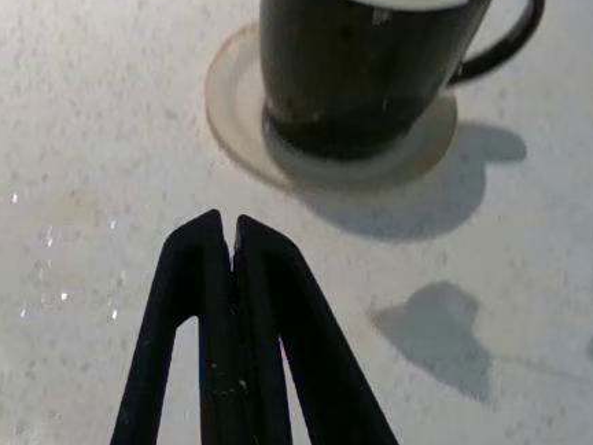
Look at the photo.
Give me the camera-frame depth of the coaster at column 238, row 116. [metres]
0.430

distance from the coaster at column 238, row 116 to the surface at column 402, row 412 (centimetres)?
16.3

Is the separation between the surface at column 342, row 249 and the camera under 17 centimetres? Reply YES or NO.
NO

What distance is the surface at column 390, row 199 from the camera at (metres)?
0.419

